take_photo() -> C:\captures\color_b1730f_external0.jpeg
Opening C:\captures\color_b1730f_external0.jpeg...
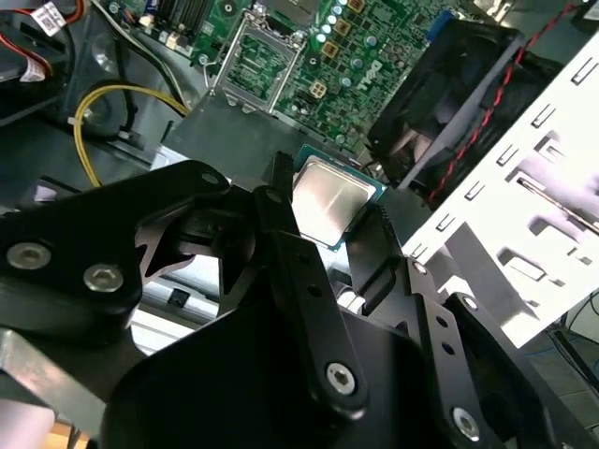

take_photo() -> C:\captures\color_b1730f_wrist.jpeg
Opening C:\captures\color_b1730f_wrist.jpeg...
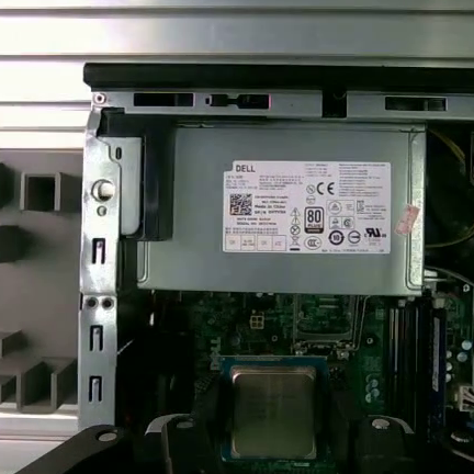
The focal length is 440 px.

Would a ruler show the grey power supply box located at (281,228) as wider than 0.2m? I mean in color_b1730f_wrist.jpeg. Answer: nope
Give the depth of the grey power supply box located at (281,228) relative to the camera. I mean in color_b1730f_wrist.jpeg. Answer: approx. 0.202m
